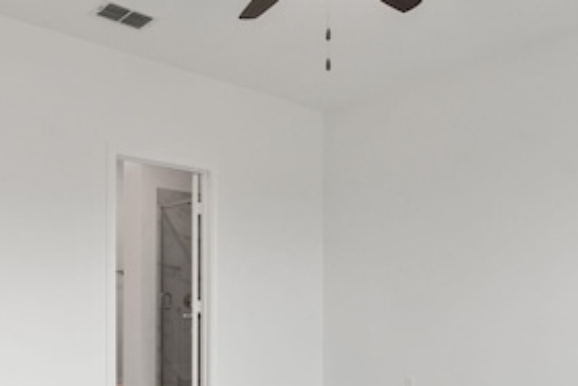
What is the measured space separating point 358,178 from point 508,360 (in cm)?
193

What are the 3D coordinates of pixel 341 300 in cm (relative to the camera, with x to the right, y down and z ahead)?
(45, 93, 533)

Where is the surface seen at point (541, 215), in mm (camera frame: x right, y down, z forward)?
(1629, 166, 4163)

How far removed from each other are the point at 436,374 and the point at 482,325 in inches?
20.9

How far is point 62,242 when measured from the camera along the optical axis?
3908 mm

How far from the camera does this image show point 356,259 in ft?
17.3

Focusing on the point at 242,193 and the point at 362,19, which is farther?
the point at 242,193

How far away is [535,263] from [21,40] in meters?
3.48

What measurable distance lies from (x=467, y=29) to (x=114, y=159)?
7.76 ft

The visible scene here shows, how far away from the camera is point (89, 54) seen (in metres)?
4.23

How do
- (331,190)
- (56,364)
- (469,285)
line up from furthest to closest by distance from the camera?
(331,190) → (469,285) → (56,364)

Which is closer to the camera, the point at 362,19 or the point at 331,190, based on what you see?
the point at 362,19

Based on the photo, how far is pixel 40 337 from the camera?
3.73 meters

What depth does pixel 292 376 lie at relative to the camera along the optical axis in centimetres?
514

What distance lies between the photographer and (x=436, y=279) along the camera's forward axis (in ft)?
15.4

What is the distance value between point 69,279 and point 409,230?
2533 millimetres

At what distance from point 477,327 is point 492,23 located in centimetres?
196

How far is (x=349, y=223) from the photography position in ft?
17.6

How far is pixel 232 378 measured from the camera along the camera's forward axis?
473cm

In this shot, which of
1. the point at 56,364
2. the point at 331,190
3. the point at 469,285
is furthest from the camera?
the point at 331,190

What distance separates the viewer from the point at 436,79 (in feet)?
16.1

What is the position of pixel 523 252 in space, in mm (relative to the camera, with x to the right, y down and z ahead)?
(1545, 412, 4219)

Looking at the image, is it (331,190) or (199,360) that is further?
(331,190)
